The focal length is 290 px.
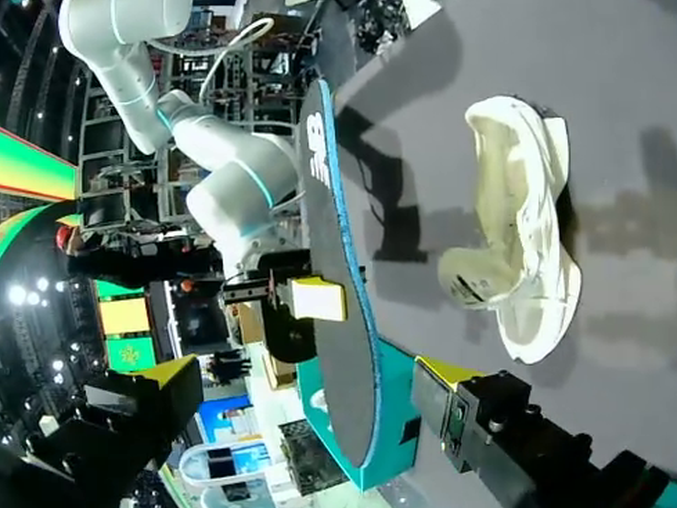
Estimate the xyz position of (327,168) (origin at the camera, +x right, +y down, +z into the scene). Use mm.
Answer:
(-6, -51, 169)

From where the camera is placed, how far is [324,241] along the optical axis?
0.614 ft

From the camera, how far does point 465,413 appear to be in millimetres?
69

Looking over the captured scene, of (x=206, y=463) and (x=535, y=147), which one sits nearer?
(x=535, y=147)

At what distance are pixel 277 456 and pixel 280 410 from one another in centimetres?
90.5

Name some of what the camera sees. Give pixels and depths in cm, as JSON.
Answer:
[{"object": "insole", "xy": [341, 341], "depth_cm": 18.1}]

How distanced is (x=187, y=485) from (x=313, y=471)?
375.6cm

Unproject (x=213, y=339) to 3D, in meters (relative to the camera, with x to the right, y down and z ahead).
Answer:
(-2.801, 1.952, 6.022)

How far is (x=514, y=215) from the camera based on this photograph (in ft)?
0.968

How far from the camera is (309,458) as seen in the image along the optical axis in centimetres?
230.6

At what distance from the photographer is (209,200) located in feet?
1.219

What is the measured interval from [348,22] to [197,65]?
4.888ft

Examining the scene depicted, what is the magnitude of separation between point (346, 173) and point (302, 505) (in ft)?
17.783

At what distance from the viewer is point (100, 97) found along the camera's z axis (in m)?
1.494

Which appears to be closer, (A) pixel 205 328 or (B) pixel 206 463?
(B) pixel 206 463

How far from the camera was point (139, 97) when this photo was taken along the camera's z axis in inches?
15.54

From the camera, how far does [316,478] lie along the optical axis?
230.5cm

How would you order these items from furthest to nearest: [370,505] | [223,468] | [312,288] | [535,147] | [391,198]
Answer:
[223,468], [370,505], [391,198], [535,147], [312,288]
